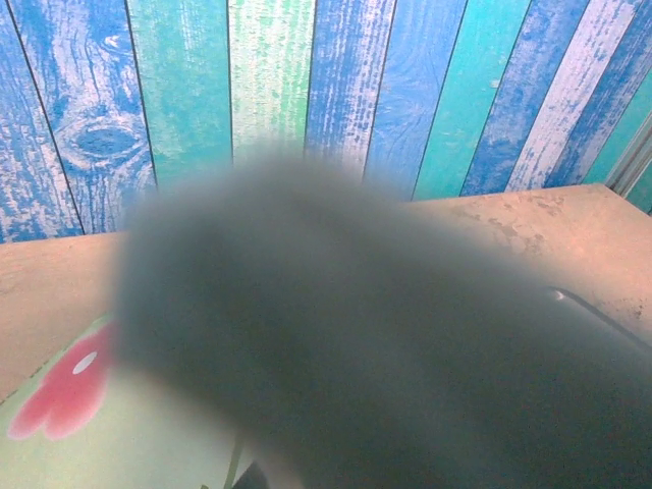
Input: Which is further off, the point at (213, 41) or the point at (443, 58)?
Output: point at (443, 58)
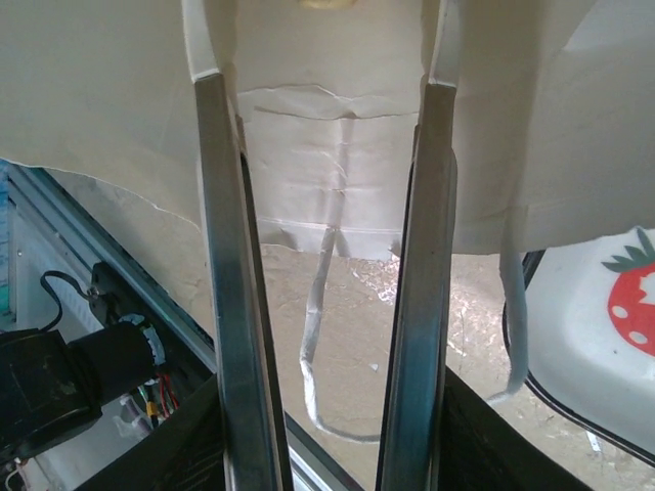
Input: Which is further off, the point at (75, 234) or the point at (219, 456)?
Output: point at (75, 234)
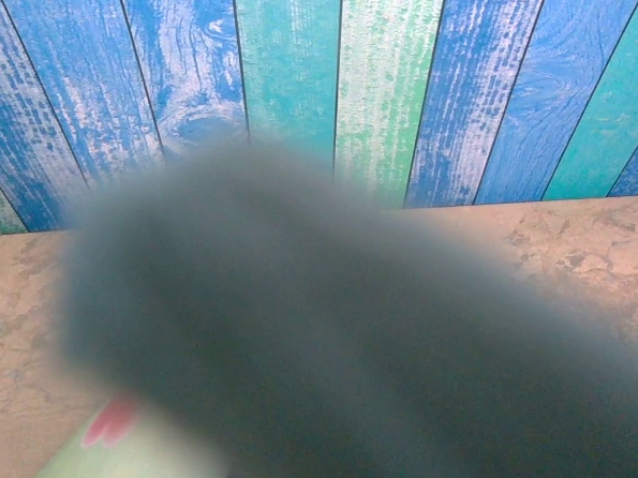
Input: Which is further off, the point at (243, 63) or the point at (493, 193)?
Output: point at (493, 193)
